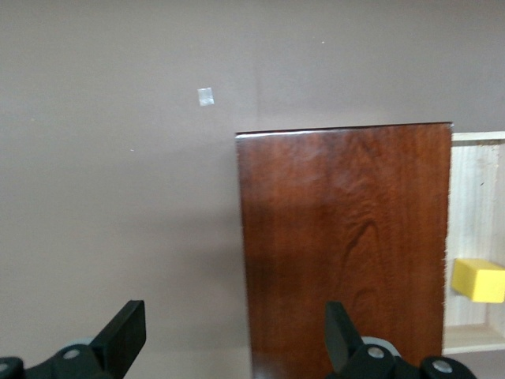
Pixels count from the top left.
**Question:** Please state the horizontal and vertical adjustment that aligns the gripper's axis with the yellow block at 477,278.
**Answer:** 334 millimetres right; 86 millimetres down

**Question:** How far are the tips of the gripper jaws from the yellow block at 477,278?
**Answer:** Approximately 438 millimetres

